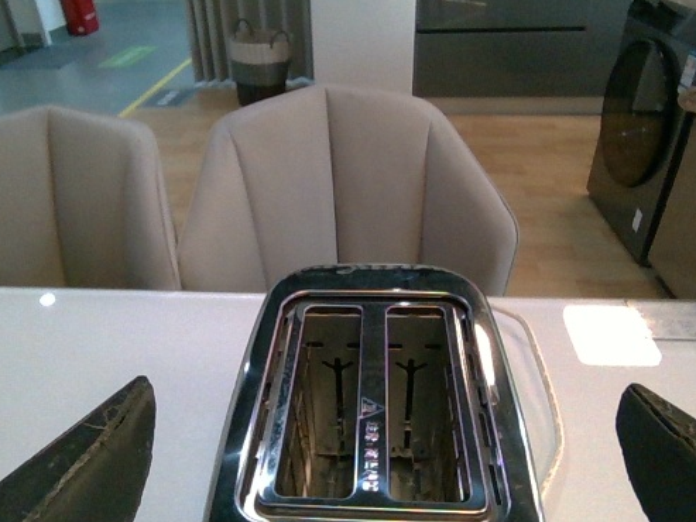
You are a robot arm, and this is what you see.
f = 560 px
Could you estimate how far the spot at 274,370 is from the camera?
33.1 centimetres.
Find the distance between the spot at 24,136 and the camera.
84.0 centimetres.
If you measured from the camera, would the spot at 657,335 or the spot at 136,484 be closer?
The spot at 136,484.
